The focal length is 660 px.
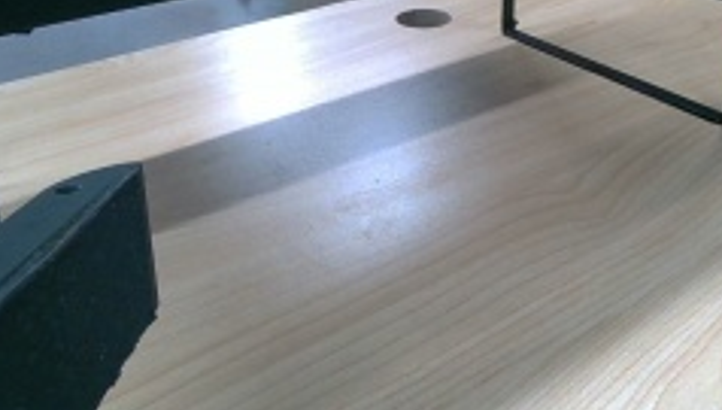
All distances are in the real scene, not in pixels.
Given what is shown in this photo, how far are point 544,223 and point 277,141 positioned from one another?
15.7cm

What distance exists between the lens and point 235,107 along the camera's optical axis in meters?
0.411

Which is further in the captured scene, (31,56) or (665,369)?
(31,56)

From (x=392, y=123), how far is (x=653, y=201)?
5.92 inches

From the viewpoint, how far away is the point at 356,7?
56.3 cm

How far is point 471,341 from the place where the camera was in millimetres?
243

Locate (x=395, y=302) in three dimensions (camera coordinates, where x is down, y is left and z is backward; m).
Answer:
(0.037, -0.014, -0.263)

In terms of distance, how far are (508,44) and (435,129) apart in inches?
5.63

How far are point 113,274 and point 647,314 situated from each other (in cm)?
21.7

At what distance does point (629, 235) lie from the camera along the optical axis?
28.6cm

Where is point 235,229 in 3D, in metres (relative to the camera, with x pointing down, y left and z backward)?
(0.011, 0.058, -0.309)

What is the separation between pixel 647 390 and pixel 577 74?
258 millimetres

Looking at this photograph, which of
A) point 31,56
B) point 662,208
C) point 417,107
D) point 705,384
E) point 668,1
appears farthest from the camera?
point 31,56

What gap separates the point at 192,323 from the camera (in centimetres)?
26.1

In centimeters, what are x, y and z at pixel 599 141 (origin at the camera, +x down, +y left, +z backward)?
(-3.5, -13.1, -35.4)

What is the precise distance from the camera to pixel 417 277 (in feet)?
0.898

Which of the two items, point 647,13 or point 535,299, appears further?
point 647,13

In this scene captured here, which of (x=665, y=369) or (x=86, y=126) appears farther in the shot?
(x=86, y=126)

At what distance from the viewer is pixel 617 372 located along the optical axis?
0.228m

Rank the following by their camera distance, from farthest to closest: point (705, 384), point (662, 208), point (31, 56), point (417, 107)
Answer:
point (31, 56) > point (417, 107) > point (662, 208) > point (705, 384)

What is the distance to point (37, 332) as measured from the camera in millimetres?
70

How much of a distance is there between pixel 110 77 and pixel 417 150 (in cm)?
24.1

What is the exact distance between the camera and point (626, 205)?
0.999 ft
